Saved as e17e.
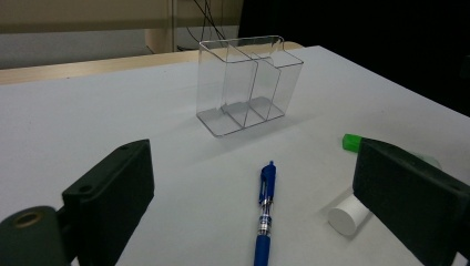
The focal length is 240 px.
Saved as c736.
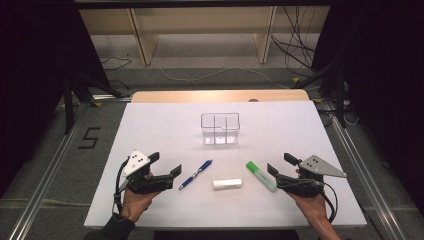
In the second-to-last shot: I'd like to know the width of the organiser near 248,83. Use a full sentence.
From the image, the width of the organiser near 248,83 is estimated at 13.1 centimeters.
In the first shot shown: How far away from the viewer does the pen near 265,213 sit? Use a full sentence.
The depth of the pen near 265,213 is 22.1 centimeters.
